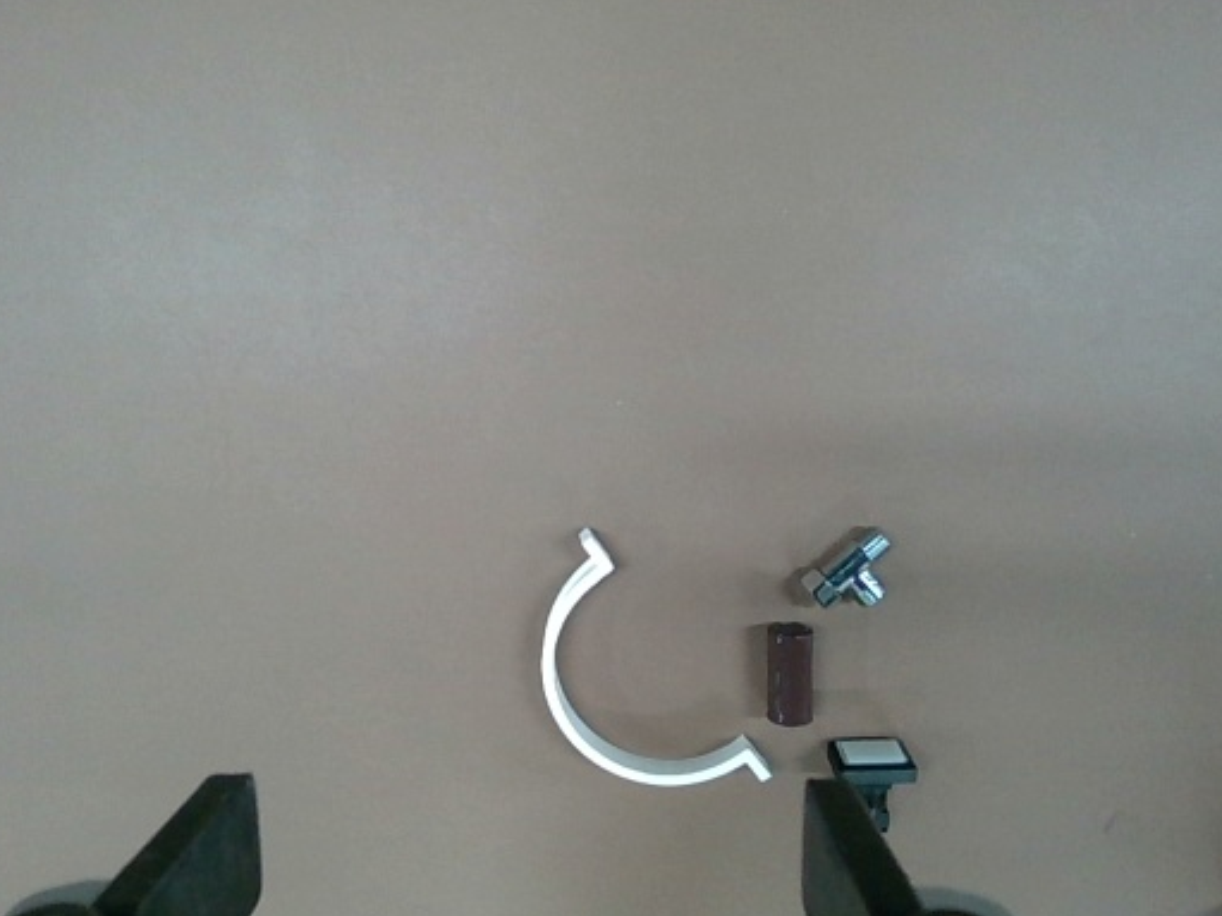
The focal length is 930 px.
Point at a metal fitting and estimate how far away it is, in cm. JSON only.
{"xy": [845, 577], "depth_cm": 58.1}
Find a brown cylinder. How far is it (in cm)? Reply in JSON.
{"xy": [790, 639], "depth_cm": 58.1}
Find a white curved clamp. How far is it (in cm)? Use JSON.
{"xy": [658, 771], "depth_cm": 60.4}
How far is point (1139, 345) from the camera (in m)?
0.58
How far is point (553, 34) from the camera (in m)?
0.55
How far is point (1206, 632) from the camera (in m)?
0.61
